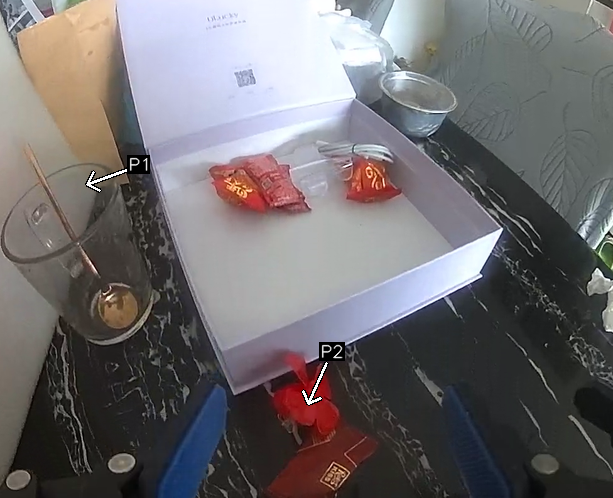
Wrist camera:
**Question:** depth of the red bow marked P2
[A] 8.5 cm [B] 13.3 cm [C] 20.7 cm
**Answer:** [C] 20.7 cm

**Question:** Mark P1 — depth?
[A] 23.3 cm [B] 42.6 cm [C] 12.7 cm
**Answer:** [A] 23.3 cm

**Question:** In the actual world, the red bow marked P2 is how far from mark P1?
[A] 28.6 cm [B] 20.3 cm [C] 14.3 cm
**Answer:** [B] 20.3 cm

